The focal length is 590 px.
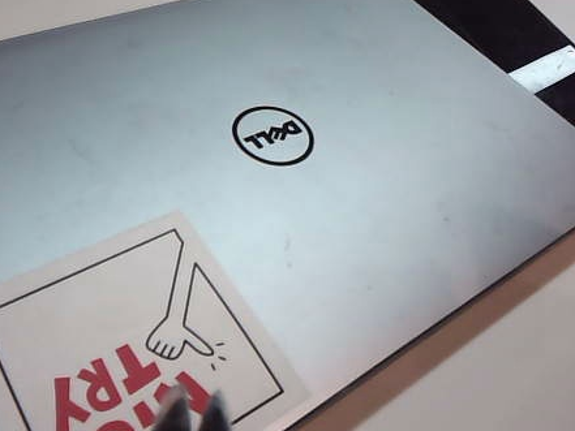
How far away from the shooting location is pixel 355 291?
0.789 ft

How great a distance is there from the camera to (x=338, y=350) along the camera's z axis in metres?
0.223

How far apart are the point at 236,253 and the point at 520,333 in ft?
0.428

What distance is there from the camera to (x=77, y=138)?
257 millimetres

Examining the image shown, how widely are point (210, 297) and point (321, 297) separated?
44 millimetres

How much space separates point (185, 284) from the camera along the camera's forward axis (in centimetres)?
22.5

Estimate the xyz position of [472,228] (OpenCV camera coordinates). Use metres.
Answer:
(0.084, 0.006, 0.275)

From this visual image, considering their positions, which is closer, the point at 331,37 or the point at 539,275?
the point at 539,275

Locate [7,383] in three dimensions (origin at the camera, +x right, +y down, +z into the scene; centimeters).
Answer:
(-9.0, 5.4, 18.9)

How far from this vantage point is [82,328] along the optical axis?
20.5cm

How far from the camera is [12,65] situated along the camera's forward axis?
0.277 meters

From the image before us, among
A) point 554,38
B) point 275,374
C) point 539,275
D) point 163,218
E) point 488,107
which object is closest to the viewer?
point 275,374

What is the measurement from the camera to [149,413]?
0.193 m

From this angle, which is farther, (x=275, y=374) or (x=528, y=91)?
(x=528, y=91)

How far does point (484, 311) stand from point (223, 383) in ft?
0.421

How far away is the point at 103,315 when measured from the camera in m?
0.210

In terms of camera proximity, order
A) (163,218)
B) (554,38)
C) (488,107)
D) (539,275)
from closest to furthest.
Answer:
(163,218), (539,275), (488,107), (554,38)

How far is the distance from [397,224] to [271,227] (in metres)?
0.058

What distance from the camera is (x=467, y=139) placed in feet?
1.030

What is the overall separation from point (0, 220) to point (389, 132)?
0.614 ft

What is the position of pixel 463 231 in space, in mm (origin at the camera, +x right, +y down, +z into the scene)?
(79, 7, 273)

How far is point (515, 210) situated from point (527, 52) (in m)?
0.159

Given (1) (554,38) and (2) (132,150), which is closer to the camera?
(2) (132,150)
